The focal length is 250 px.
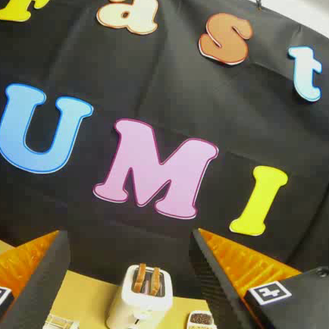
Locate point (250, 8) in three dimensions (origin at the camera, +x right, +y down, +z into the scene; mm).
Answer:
(436, -804, 890)

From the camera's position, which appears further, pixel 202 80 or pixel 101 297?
pixel 202 80

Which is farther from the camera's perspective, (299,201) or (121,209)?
(299,201)

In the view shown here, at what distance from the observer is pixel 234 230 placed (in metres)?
0.883

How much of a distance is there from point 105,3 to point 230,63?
0.589 meters

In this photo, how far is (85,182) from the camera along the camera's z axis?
2.557 feet

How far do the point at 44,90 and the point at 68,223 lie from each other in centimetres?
53.2

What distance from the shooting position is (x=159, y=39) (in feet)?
2.704

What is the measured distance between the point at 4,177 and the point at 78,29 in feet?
2.286

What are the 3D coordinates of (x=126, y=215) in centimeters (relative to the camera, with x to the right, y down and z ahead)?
(-12.0, 19.8, 80.6)

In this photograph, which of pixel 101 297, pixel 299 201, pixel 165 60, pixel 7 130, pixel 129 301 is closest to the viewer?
pixel 129 301

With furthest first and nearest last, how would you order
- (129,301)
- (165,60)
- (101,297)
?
(165,60), (101,297), (129,301)

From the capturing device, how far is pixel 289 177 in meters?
0.915

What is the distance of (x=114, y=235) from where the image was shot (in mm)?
802

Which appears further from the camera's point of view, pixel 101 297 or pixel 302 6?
pixel 302 6

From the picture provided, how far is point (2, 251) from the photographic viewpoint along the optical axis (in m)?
0.650

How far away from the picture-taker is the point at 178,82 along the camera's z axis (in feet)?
2.739

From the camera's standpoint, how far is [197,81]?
0.847m

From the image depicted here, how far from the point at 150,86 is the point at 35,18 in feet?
1.967

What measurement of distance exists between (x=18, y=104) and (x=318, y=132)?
1.208 meters

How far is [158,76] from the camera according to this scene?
823 mm

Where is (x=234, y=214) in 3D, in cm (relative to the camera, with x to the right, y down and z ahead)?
(25.6, 21.3, 87.8)

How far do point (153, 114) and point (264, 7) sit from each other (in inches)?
33.37
